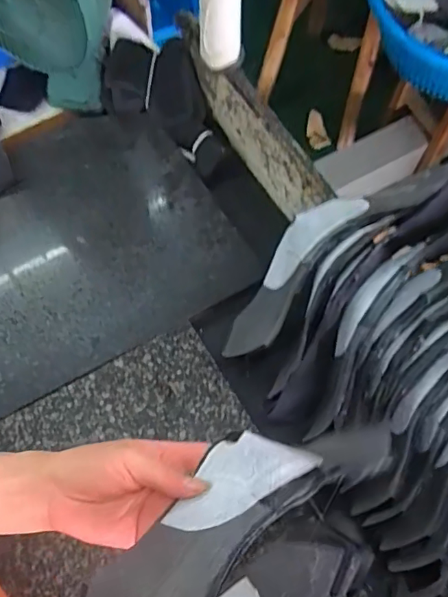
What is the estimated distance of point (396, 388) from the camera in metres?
0.529

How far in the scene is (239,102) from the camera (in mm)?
769

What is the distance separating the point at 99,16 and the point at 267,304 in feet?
1.293

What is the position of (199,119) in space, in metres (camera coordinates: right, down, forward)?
(-0.038, -0.232, 0.800)

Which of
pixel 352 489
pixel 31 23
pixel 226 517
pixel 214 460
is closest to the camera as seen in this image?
pixel 226 517

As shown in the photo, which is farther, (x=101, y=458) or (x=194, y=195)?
(x=194, y=195)

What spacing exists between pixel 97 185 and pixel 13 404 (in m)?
0.330

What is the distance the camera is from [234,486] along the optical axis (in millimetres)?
315

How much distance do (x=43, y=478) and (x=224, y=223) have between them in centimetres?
49.1

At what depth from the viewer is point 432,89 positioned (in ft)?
4.297

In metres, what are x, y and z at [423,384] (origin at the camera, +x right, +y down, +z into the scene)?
(0.202, 0.094, 0.521)

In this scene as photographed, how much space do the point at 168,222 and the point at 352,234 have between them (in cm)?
25.9

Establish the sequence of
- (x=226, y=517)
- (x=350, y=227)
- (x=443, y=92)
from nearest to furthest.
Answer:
(x=226, y=517)
(x=350, y=227)
(x=443, y=92)

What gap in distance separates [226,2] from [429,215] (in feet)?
1.109

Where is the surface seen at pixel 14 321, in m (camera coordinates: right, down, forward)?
(-0.270, 0.036, 0.644)

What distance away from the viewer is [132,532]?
1.039ft

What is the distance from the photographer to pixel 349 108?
1665mm

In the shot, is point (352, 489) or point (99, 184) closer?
point (352, 489)

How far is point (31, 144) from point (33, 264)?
0.222 m

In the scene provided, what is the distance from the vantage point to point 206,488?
32.3cm

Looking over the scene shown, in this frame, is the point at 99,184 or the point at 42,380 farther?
the point at 99,184

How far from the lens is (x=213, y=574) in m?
0.259

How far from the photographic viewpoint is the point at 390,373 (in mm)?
529
